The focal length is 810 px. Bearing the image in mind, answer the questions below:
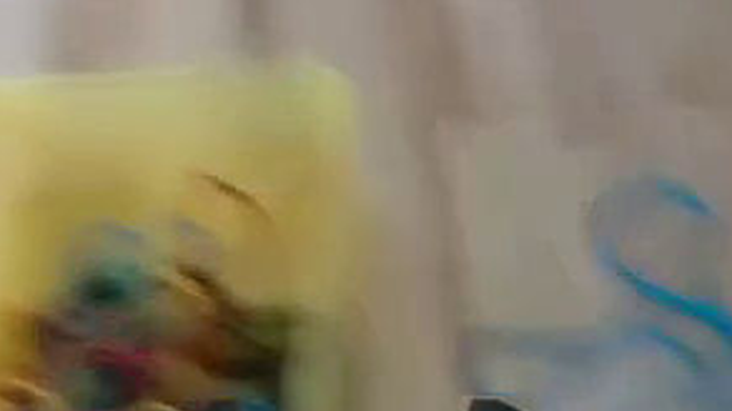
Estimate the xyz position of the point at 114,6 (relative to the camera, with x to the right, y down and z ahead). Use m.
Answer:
(-0.130, -0.102, 0.417)

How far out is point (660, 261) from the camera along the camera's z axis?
301 mm

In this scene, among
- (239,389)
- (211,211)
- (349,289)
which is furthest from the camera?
(211,211)

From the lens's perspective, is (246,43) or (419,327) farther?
(246,43)

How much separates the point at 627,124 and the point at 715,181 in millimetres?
40

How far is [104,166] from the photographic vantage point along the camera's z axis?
1.156 ft

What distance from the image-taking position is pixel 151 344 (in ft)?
0.94

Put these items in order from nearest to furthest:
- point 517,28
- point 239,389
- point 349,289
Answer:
1. point 239,389
2. point 349,289
3. point 517,28

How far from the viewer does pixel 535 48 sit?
0.36 meters

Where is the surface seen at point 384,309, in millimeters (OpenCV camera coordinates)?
(6, 40, 309)

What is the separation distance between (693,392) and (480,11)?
0.18 m

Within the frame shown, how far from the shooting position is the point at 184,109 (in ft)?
1.01

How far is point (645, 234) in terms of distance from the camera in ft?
1.01

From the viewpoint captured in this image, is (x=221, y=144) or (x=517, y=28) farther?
(x=517, y=28)

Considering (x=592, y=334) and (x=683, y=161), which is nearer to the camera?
(x=592, y=334)

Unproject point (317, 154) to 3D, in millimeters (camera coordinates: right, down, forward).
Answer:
(-20, -19, 320)

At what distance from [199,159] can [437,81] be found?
106 mm

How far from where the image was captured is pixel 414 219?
1.072 ft

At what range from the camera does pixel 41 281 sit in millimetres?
338

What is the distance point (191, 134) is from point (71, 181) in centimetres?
7.5

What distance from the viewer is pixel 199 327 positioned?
28.5 centimetres

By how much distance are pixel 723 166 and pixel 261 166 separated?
0.573ft

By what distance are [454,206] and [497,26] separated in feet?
0.29
